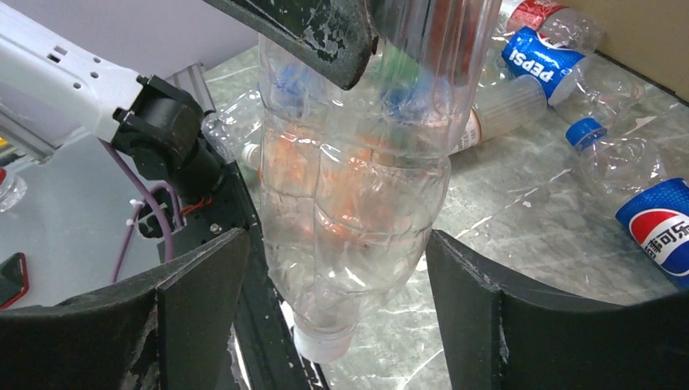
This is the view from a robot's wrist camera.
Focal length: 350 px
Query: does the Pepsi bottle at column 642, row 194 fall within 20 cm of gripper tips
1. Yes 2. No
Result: 2
